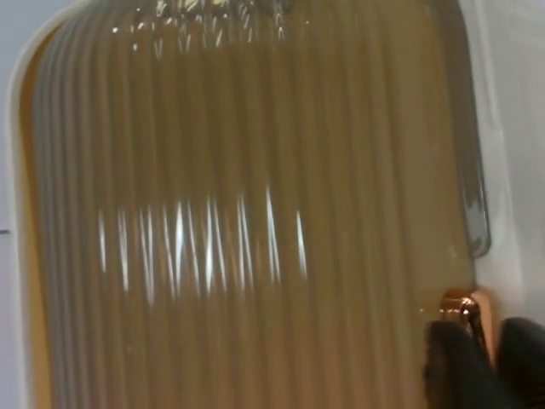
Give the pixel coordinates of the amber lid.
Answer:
[255,213]

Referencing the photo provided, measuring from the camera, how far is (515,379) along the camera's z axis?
0.114 metres

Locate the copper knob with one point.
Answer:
(464,308)
